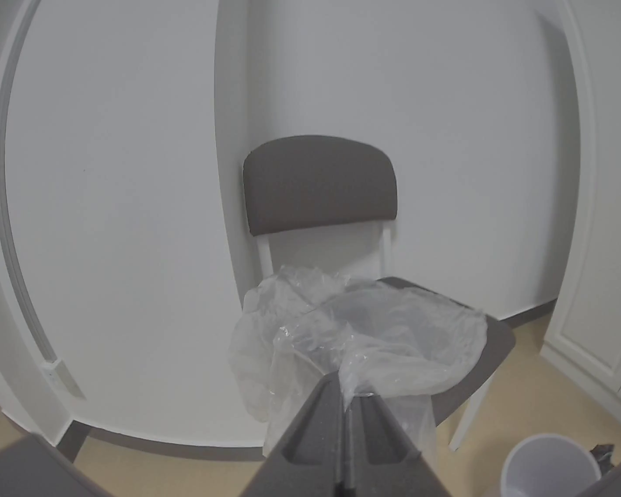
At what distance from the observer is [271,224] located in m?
0.466

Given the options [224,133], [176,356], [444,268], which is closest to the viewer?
[224,133]

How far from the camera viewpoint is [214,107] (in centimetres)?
29.6

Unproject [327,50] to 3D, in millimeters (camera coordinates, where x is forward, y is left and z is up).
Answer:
(510, -28, 548)

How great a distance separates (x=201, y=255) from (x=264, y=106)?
431 mm

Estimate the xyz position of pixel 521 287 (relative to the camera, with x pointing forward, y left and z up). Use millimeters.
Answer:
(768, -971, -173)

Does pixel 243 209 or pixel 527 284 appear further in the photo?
pixel 527 284

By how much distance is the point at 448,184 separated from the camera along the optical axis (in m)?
0.628

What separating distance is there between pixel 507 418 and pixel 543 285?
2.508ft

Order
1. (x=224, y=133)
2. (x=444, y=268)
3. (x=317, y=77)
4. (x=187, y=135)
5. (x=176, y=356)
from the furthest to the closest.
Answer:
(x=444, y=268), (x=317, y=77), (x=176, y=356), (x=224, y=133), (x=187, y=135)

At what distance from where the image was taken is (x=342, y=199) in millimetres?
511

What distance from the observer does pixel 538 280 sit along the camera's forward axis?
77.2 cm

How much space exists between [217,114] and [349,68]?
1.429 feet

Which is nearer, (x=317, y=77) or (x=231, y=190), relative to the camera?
(x=231, y=190)

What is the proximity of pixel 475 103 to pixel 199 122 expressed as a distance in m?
0.806

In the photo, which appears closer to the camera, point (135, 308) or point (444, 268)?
point (135, 308)

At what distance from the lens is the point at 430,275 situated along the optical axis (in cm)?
70.8

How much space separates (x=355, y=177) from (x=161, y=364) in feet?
1.926

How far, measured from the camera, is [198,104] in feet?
0.957

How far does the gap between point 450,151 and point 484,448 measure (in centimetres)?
91.7

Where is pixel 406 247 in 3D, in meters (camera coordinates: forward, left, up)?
(0.675, -0.303, 0.005)

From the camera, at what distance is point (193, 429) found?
17.59 inches

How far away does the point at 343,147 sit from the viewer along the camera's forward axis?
50.1 centimetres
